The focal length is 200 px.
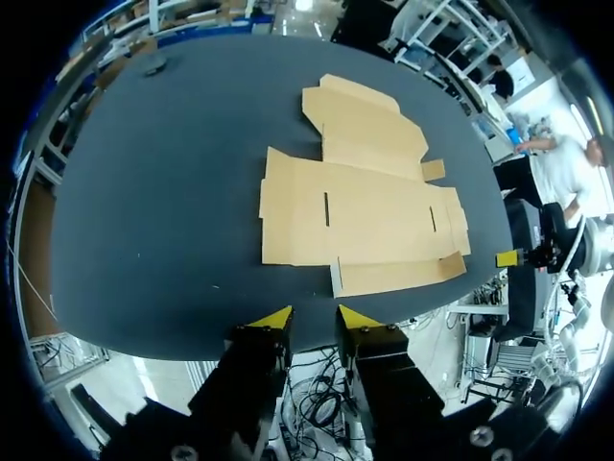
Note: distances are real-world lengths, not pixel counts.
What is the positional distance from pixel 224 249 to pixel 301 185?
12.0cm

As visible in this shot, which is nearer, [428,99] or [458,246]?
[458,246]

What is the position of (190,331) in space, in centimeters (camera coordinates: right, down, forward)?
(-13.7, 10.3, 17.2)

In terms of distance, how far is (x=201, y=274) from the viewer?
0.191 m

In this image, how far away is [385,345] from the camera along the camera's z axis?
72 millimetres

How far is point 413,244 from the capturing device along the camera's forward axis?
278 mm

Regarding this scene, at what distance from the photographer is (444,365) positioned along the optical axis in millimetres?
1114

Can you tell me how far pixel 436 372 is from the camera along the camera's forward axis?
108.4 centimetres

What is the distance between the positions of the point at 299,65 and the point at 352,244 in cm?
38.0

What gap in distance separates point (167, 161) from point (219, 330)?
22.1 centimetres

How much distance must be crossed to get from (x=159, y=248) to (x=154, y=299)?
2.32 inches

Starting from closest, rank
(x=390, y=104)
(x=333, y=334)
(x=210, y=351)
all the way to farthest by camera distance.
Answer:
1. (x=210, y=351)
2. (x=333, y=334)
3. (x=390, y=104)

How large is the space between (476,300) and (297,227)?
1.854 meters

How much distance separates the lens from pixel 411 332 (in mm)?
1086

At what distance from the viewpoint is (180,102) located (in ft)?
0.718

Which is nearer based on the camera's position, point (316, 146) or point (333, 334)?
point (333, 334)

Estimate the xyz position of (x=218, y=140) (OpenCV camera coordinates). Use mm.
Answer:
(-131, -129, 226)

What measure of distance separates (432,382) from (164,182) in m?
1.823

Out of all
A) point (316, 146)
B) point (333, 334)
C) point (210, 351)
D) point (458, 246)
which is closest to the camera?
point (210, 351)

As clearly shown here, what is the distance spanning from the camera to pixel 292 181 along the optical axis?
0.788ft

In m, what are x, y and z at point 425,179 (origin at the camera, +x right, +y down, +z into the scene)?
(0.199, -0.106, 0.317)

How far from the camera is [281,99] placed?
0.886 feet

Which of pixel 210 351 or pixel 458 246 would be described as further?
pixel 458 246
